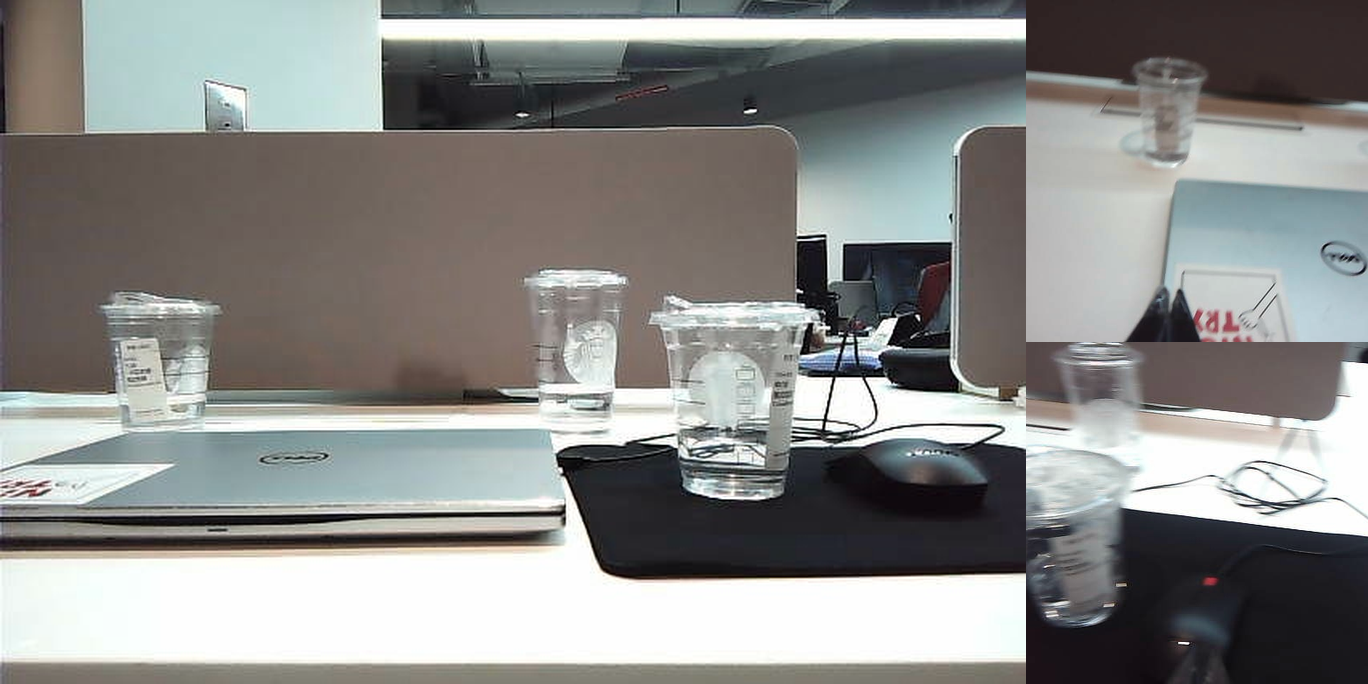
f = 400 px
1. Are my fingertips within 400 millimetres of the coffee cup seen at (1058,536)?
Yep.
